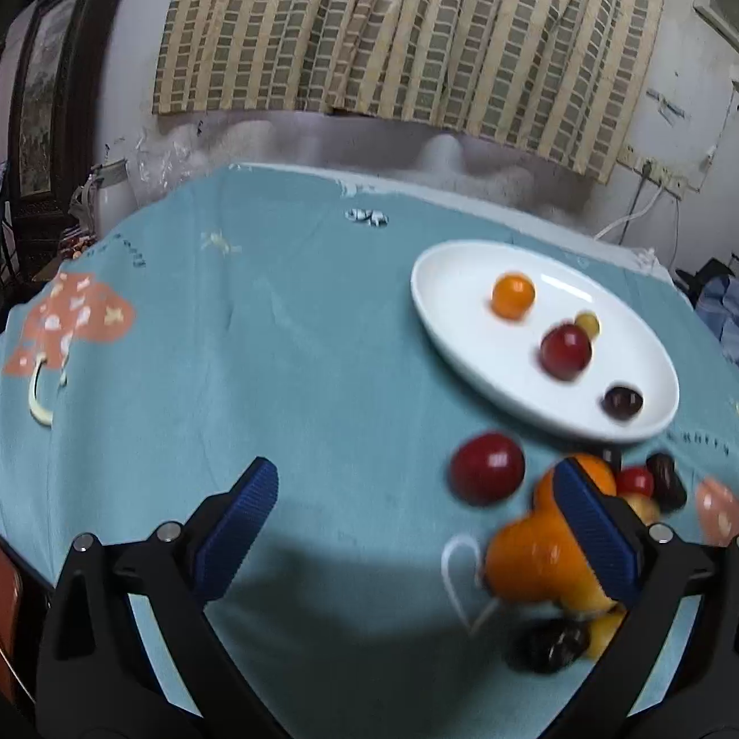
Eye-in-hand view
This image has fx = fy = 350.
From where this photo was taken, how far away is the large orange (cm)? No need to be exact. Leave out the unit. 12
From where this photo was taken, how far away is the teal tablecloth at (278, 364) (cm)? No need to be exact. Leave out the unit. 21
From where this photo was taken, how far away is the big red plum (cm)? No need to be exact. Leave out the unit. 16
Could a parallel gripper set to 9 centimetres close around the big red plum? Yes
